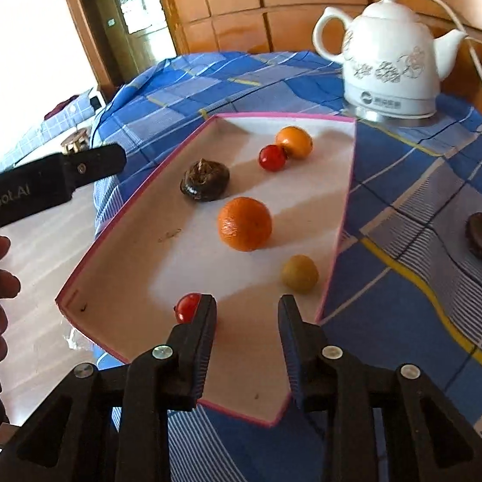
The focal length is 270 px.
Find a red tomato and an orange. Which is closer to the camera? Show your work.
Red tomato: at (272, 157), depth: about 25.3 cm
Orange: at (243, 217), depth: about 18.0 cm
Compare the depths: 18.0 < 25.3
Closer: orange
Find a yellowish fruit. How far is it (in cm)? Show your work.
Location: (298, 273)
Edges: (287, 261), (313, 287)
Apparent size = sqrt((313 - 287)^2 + (287 - 261)^2) = 37 px
Physical size: about 2.4 cm
Depth = focal length * physical size / apparent size = 270 * 2.4 / 37 = 17.5 cm
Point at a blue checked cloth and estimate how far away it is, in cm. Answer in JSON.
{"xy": [408, 291], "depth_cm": 15.2}
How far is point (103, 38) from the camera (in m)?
2.644
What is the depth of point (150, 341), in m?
0.165
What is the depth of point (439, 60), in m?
0.218
